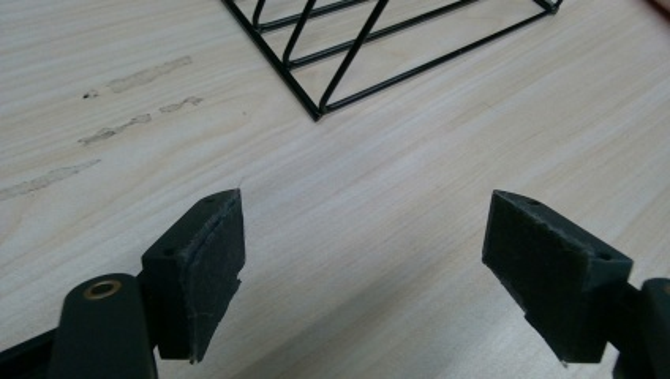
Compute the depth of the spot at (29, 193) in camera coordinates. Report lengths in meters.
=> About 0.131 meters.
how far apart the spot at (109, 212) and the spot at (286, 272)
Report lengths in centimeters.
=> About 7.2 centimeters.
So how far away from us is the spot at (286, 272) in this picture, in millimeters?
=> About 130 millimeters.
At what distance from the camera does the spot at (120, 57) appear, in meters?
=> About 0.166 meters.
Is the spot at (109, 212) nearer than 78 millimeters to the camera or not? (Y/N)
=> N.
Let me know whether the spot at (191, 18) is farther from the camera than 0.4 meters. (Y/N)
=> N.
